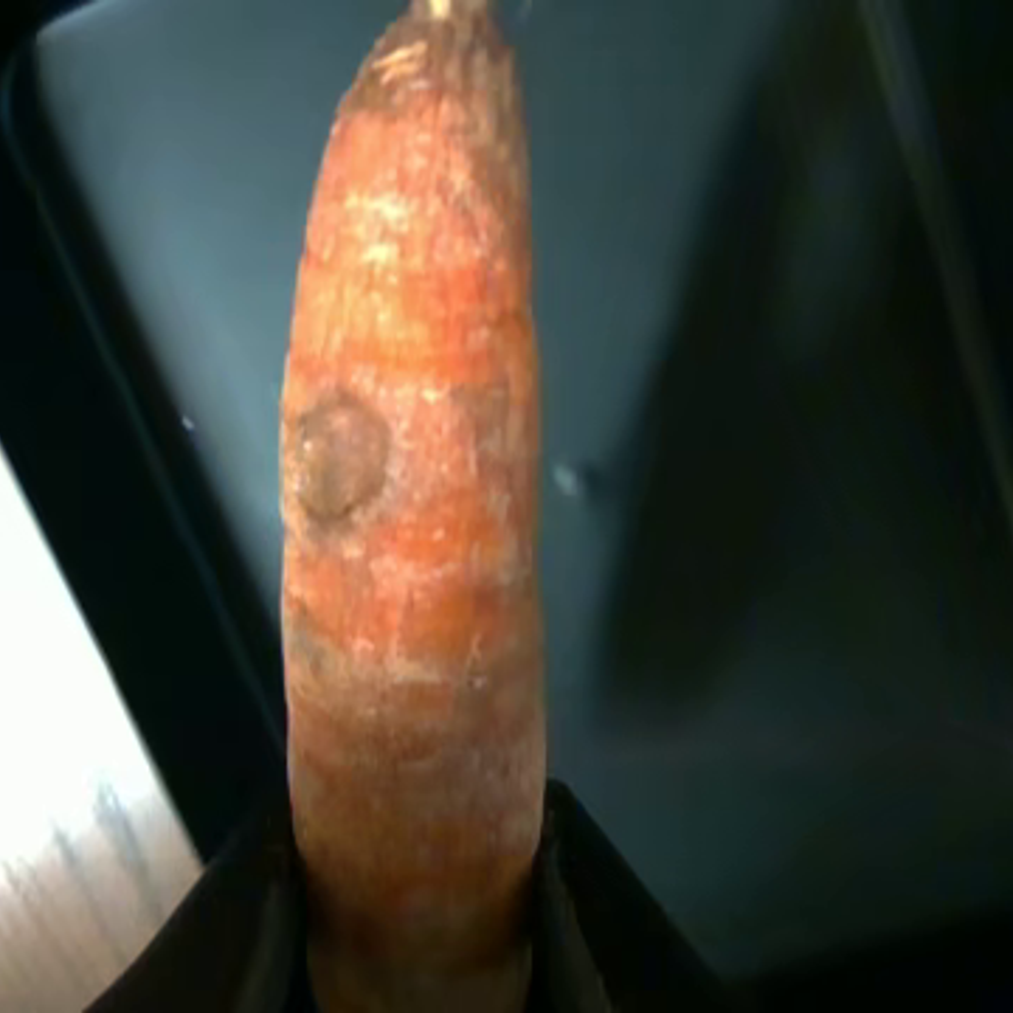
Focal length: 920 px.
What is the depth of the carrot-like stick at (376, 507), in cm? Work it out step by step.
True size ≈ 2.1 cm
Edge pixels: (283, 509), (536, 504)
Size in the image = sqrt((536 - 283)^2 + (509 - 504)^2) = 253 px
Distance from the camera = focal length * true size / size in the image = 920 * 2.1 / 253 = 7.6 cm
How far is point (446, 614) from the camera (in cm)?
7.1
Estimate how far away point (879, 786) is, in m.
0.20
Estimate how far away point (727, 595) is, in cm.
19.7
